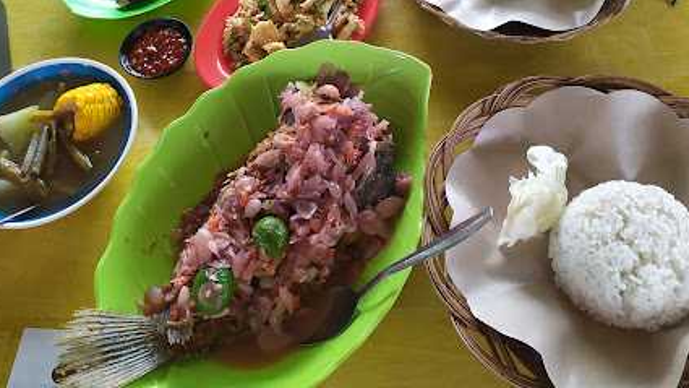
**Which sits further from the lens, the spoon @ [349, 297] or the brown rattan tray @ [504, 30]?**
I'd go with the brown rattan tray.

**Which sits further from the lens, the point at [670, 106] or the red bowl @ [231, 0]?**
I'd go with the red bowl @ [231, 0].

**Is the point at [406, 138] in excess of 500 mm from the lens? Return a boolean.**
True

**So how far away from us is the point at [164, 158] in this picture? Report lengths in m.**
Its depth is about 0.873 m.

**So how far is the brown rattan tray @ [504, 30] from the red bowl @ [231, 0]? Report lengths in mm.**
Around 261 mm, point to point.

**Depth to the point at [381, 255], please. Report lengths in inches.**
That's 32.6 in.

